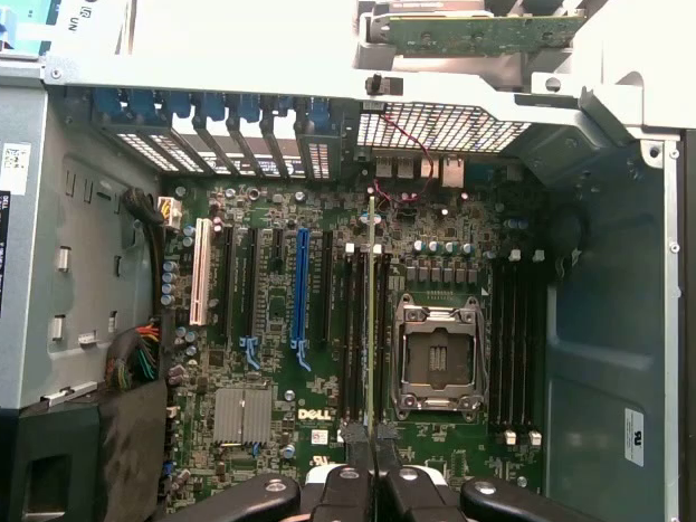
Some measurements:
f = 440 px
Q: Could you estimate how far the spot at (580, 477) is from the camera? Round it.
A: Roughly 31 cm.
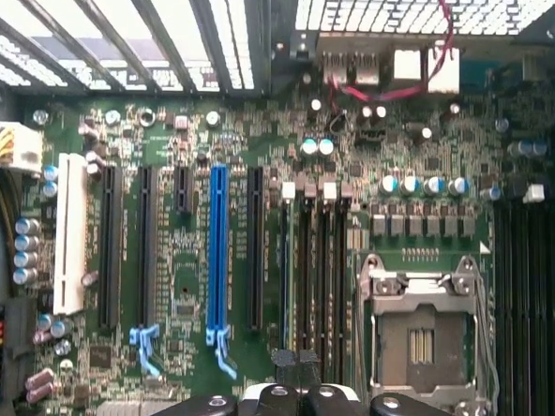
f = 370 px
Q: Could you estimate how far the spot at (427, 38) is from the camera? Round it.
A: Roughly 19 cm.
